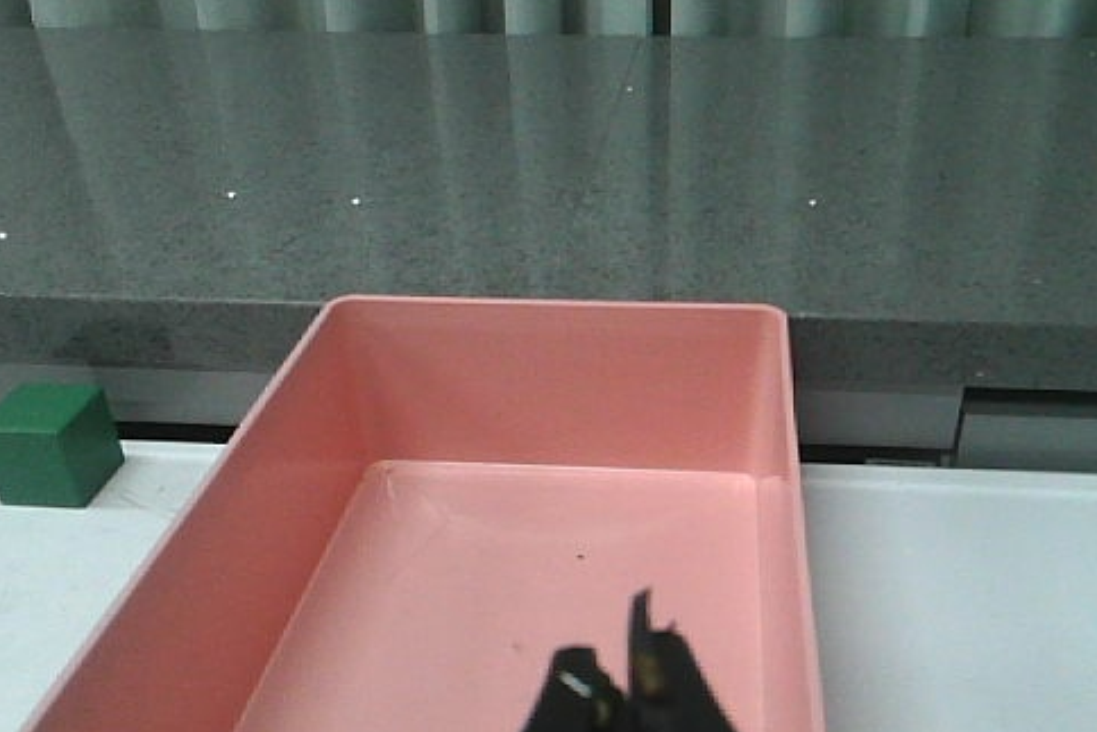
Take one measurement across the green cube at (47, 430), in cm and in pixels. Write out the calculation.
Actual size ≈ 6.6 cm
Edge pixels: (47, 384), (47, 504)
Apparent size = 504 − 384 = 120 px
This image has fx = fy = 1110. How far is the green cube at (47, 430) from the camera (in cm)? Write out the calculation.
Depth = focal length × actual size / apparent size = 1110 × 6.6 / 120 = 61.0 cm
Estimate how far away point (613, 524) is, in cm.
57.8
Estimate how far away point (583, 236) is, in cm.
67.8
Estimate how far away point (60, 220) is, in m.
0.71
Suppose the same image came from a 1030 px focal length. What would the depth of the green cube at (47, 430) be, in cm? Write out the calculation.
Depth = focal length × actual size / apparent size = 1030 × 6.6 / 120 = 56.6 cm
